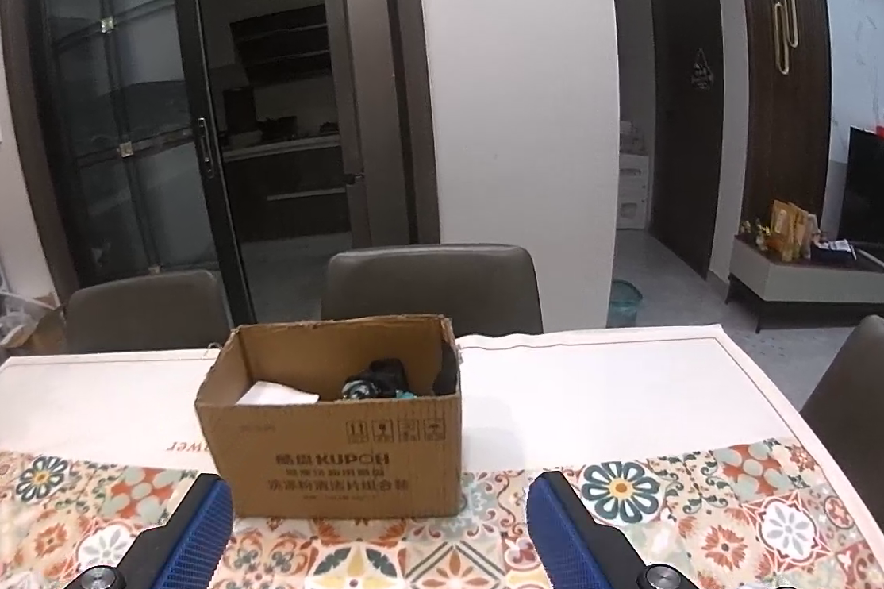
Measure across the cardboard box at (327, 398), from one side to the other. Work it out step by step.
Actual span ≈ 20.7 cm
Opposite edges: (324, 322), (332, 517)
Span in the image = √((332 − 324)² + (517 − 322)²) = 195 px
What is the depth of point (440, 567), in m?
0.418
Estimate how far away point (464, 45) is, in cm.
122.9
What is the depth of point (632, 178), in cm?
318.2
